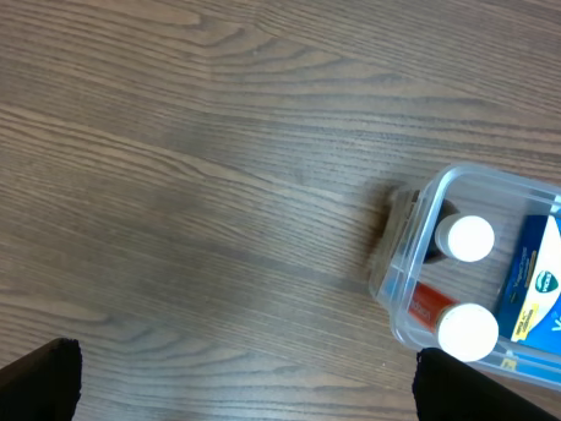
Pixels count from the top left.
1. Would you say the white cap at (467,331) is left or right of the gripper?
Right
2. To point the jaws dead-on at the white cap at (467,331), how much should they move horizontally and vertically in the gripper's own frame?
0.129 metres to the right and 0.087 metres down
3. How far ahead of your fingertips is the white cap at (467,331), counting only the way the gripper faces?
~0.108 metres
